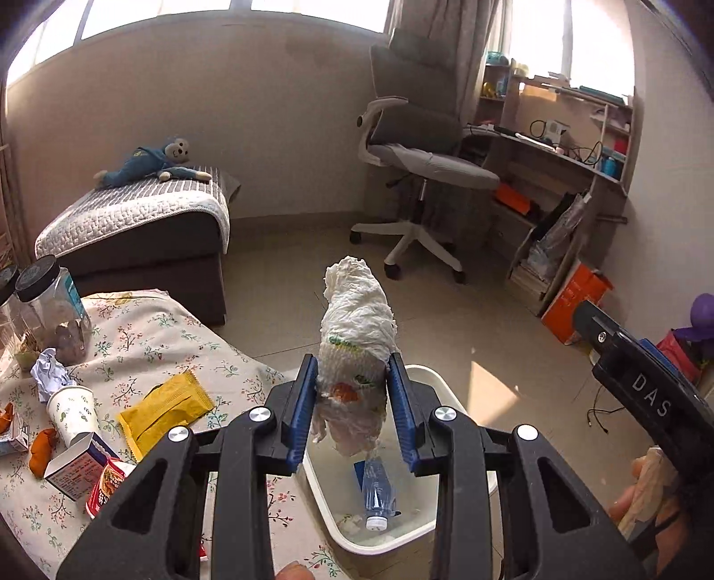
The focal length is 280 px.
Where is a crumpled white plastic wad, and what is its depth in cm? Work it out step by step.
Location: (357, 312)
Edges: (318, 353), (387, 360)
Apparent span = sqrt((387 - 318)^2 + (360 - 353)^2) = 69 px
True span ≈ 2.7 cm
Depth = focal length * true span / apparent span = 280 * 2.7 / 69 = 11.0 cm
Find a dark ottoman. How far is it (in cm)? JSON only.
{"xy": [134, 232], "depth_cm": 45.1}
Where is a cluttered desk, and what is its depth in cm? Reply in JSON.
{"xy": [558, 170], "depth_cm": 99.4}
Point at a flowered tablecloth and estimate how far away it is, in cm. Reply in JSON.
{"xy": [179, 330], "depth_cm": 38.9}
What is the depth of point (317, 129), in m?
1.08
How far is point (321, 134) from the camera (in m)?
1.10
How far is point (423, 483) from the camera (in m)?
0.40
